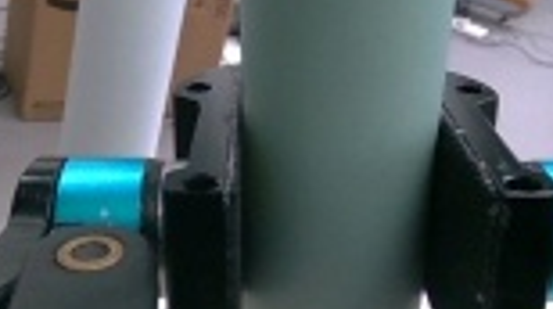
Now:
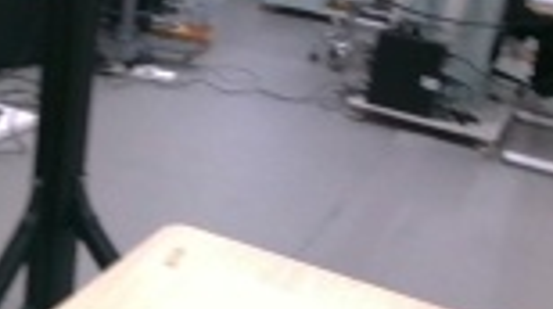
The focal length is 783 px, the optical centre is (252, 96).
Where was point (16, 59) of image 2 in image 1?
out of view
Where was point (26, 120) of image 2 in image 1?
hidden
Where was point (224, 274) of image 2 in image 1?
hidden
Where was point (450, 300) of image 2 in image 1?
out of view
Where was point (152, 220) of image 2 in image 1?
hidden
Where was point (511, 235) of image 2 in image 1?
out of view
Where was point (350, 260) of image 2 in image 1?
out of view
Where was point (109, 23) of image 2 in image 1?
out of view
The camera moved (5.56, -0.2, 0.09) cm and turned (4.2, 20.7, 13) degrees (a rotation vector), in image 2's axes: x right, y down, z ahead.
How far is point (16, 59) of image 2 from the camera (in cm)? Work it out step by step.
Same point in image 1: out of view, so can't triangulate
Depth by eye: about 325.9 cm
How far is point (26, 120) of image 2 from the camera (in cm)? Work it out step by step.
Same point in image 1: hidden, so can't triangulate
Depth by eye: about 274.5 cm
